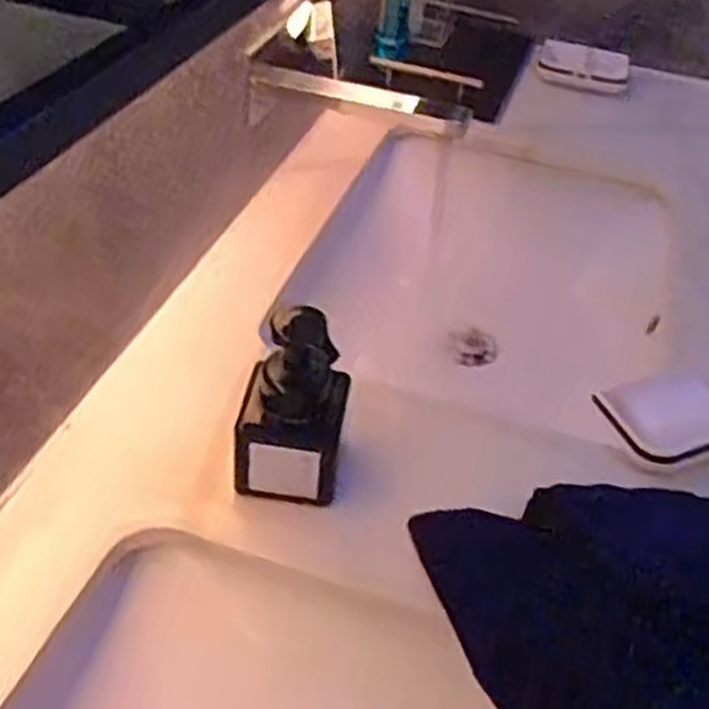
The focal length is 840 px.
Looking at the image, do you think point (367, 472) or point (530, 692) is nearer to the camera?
point (530, 692)

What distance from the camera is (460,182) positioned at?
41.74 inches

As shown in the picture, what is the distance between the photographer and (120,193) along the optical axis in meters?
0.609

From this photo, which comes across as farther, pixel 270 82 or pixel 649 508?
pixel 270 82

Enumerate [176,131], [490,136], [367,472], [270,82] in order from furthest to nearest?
[490,136], [270,82], [176,131], [367,472]

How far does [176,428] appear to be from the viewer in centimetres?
63.5

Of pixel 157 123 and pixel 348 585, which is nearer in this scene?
pixel 348 585

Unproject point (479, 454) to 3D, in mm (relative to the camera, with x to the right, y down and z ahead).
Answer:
(92, 72, 627)

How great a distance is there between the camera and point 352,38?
1145 mm

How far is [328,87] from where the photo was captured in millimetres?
795

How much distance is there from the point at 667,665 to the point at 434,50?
1.028 meters

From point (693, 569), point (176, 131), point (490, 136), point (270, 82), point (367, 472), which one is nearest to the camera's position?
point (693, 569)

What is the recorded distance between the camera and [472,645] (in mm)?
548

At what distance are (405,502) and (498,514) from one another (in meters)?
0.065

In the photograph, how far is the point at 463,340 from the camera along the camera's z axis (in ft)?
3.143

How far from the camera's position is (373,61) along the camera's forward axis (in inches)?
45.19

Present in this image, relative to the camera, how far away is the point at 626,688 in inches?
20.72

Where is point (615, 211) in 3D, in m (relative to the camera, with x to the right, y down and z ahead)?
(0.336, -0.184, 1.057)

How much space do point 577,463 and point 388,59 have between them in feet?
2.377

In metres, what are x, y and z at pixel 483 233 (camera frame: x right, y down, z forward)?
(0.169, -0.158, 1.080)

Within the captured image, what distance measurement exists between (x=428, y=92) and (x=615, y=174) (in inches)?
11.21

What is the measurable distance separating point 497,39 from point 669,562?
1027 millimetres

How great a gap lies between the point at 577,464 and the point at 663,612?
12.8cm
